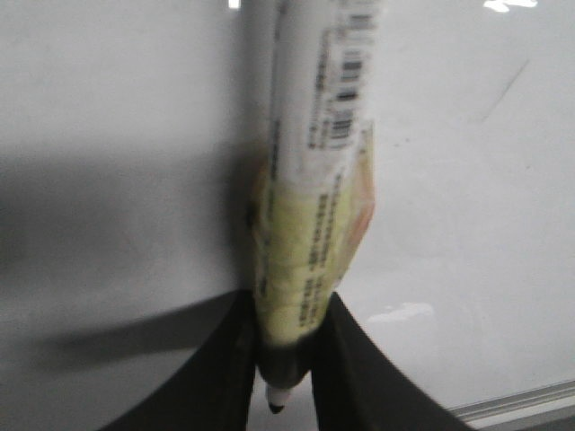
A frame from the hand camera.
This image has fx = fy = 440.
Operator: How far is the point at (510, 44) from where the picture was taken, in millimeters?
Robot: 98 mm.
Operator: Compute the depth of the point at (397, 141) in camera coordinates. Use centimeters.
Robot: 10.5 cm.
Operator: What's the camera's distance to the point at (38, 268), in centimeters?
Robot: 10.4 cm.
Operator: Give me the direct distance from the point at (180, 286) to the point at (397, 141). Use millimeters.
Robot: 66 mm.
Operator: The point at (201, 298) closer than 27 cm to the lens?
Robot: Yes.
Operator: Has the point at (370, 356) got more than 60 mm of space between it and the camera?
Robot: Yes.
